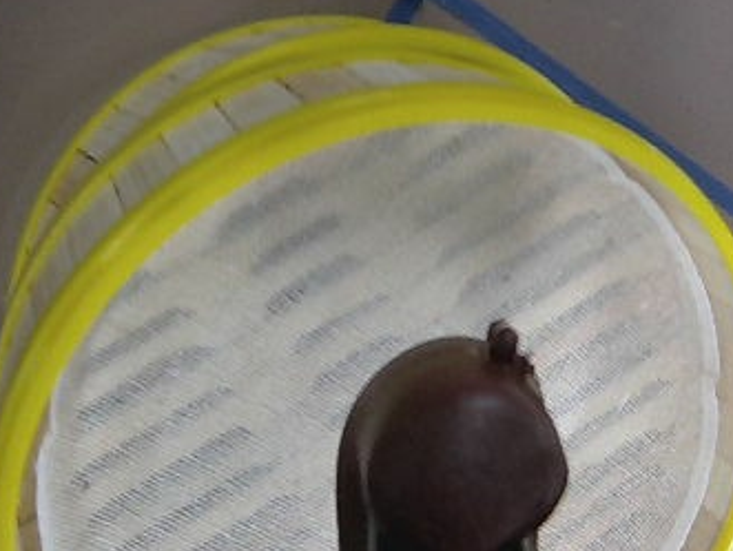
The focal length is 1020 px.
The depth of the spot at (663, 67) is 43.5 cm.
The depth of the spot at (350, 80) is 26.1 cm.
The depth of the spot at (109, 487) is 28.4 cm.
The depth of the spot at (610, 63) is 42.2 cm.
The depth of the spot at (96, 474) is 28.1 cm.
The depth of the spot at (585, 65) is 41.8 cm.
